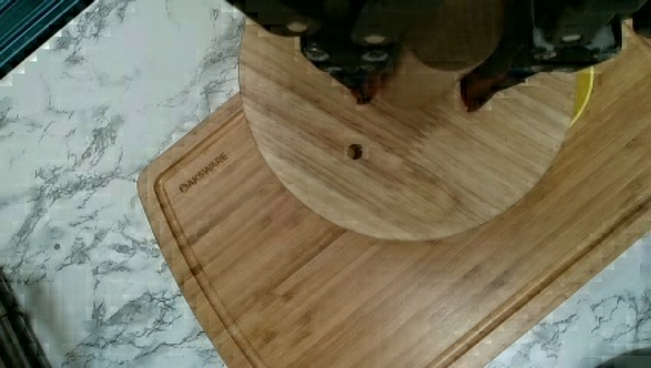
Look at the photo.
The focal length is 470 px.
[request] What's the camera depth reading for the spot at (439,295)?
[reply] approx. 35.0 cm
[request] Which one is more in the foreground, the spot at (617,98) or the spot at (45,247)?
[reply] the spot at (617,98)
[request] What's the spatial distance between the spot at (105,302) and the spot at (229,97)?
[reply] approx. 21.4 cm
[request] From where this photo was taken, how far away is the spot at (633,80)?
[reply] approx. 36.2 cm
